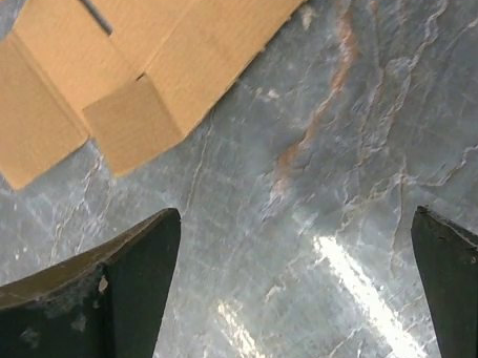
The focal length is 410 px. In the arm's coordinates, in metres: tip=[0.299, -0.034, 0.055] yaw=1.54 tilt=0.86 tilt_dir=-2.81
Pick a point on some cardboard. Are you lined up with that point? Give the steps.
Cardboard: at (147, 12)
Spot straight below the gripper: (331, 200)
Gap right in the image ≈ -0.096 m
Gap up in the image ≈ 0.094 m
Image right, in the arm's axes = (cos(yaw), sin(yaw)) = (cos(1.54), sin(1.54)) = (0.031, 1.000)
Image up, in the arm's axes = (-sin(yaw), cos(yaw)) = (-1.000, 0.031)
Move = gap right · image right + gap up · image up = -0.096 · (0.031, 1.000) + 0.094 · (-1.000, 0.031) = (-0.097, -0.093) m
New position = tip + move = (0.299, -0.034) + (-0.097, -0.093) = (0.202, -0.127) m
Distance to move = √((-0.097)² + (-0.093)²) = 0.134 m
Lined up (within 0.02 m)? 0.134 ≥ 0.02, so no
